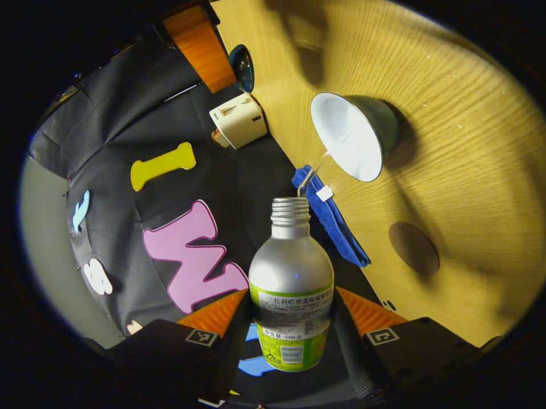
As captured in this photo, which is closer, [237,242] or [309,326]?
[309,326]

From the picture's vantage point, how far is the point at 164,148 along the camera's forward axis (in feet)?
1.96

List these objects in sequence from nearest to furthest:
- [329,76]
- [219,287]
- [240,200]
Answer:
[329,76]
[219,287]
[240,200]

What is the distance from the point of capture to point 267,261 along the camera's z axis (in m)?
0.11

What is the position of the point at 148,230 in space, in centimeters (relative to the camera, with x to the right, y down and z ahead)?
(-45.5, 10.4, 54.0)

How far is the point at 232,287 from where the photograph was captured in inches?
18.64

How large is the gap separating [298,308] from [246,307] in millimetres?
39

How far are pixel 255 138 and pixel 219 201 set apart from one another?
1.042 ft

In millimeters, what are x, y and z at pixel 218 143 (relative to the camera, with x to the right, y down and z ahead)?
(-214, -267, 647)

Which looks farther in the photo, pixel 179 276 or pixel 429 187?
pixel 179 276

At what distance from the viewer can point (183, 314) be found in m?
0.43

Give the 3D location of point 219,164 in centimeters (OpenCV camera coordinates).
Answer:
(-19.6, -16.6, 63.3)

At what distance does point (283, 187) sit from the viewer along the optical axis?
61.5cm

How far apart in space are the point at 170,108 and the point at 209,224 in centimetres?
53.4

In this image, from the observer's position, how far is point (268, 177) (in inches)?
24.80

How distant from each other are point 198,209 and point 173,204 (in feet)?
0.38

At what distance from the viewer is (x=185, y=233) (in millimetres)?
536

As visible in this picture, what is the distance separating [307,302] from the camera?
0.304ft

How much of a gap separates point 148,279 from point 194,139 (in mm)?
607

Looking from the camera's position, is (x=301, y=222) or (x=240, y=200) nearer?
(x=301, y=222)

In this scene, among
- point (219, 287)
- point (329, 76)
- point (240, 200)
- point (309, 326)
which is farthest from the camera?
point (240, 200)

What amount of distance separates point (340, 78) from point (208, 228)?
544 mm

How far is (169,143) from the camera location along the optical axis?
1.945ft
